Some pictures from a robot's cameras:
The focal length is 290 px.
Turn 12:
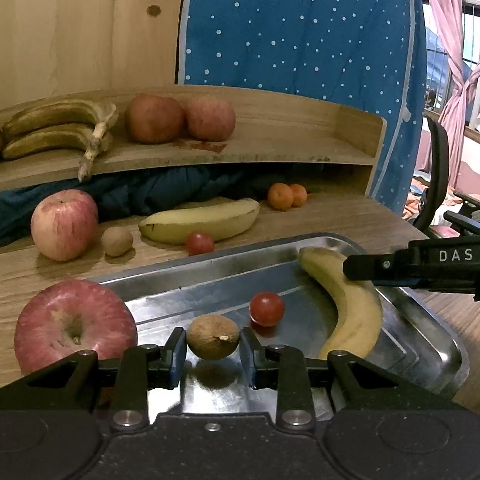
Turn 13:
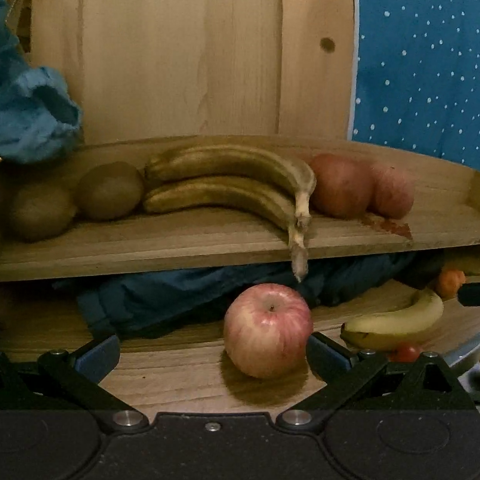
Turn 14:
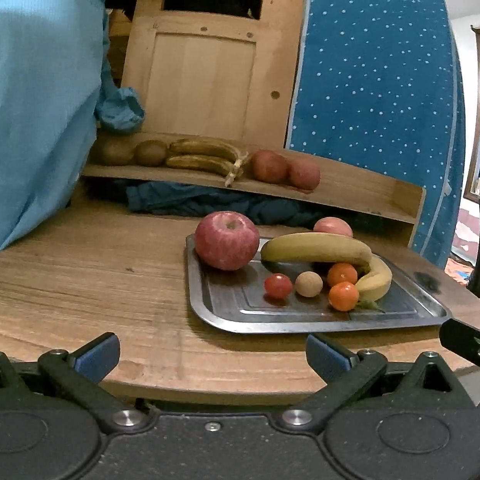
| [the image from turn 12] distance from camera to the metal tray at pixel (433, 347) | 17.8 cm |
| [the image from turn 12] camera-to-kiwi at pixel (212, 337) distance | 14.5 cm |
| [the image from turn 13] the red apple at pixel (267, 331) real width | 5.8 cm |
